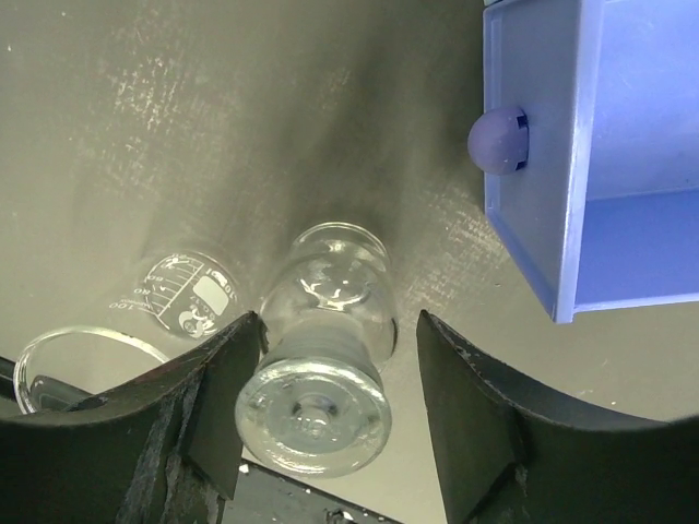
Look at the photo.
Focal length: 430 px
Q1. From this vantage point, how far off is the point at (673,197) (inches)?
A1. 6.1 inches.

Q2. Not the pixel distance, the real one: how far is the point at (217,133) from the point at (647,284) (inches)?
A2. 5.9 inches.

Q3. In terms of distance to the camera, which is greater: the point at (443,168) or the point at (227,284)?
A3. The point at (227,284).

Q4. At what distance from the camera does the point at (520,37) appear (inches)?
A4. 4.5 inches.

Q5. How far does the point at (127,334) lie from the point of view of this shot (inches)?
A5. 8.1 inches.

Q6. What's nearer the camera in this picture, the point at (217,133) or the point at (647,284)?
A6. The point at (647,284).

